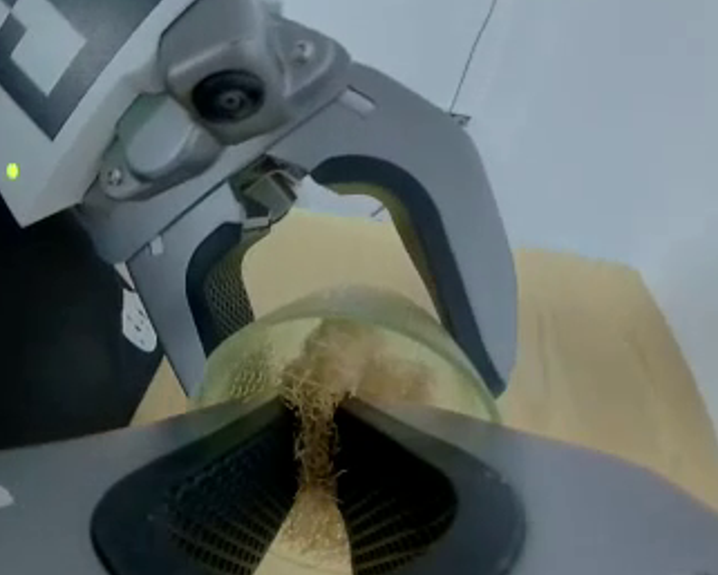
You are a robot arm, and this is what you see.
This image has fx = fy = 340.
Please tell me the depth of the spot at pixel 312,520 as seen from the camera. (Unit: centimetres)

9.1cm, roughly.

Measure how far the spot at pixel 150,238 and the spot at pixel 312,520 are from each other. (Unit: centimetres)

Somewhere around 10.8cm.

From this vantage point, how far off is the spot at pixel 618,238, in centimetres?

I'd estimate 53.5cm.

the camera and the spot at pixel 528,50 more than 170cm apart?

no

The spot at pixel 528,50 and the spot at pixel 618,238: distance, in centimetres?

Around 53.2cm, point to point.

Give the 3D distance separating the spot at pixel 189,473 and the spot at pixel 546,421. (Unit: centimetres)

Close to 32.9cm.

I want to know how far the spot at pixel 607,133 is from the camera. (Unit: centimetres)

Maybe 52.3cm.

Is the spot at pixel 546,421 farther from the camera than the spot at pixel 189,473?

yes

